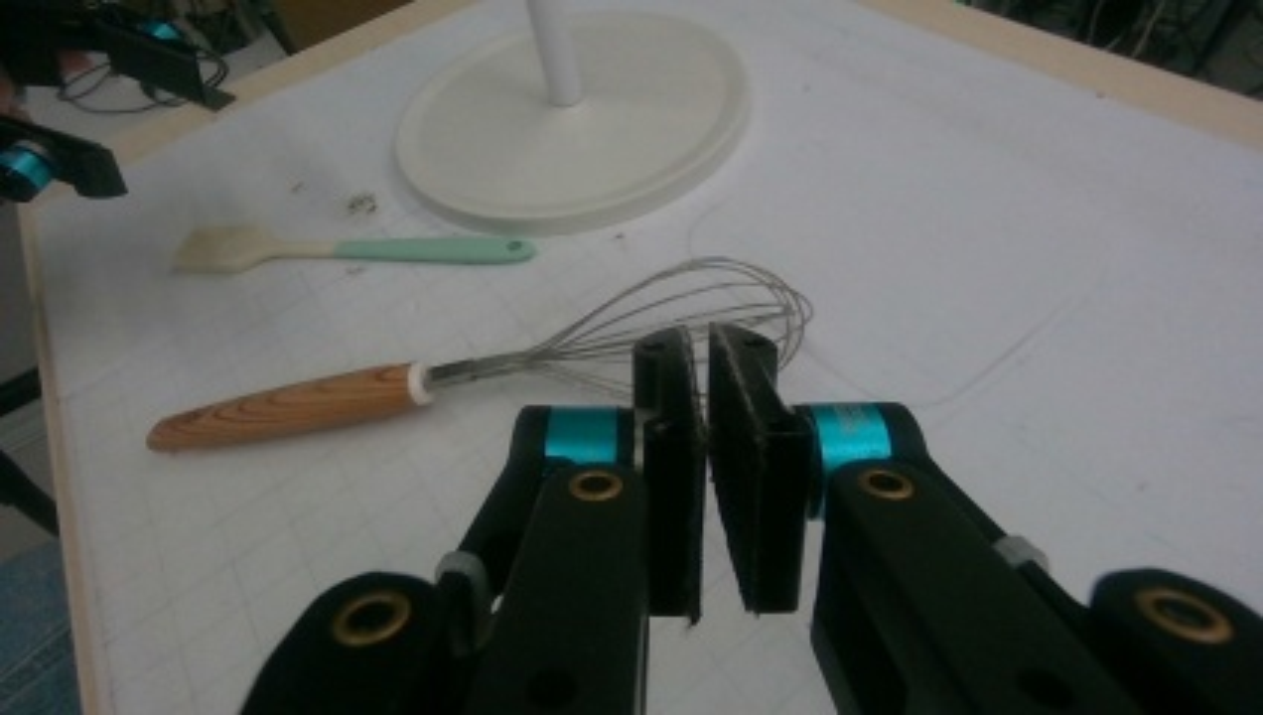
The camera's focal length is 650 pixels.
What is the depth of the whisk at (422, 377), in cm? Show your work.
Real span ≈ 28.0 cm
Opposite edges: (148, 434), (805, 298)
Apparent span = √((805 - 148)² + (434 - 298)²) = 671 px
Distance from the camera = focal length × real span / apparent span = 650 × 28.0 / 671 = 27.1 cm
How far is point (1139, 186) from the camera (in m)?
0.29
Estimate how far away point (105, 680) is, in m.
0.22
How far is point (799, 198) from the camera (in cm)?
31.7
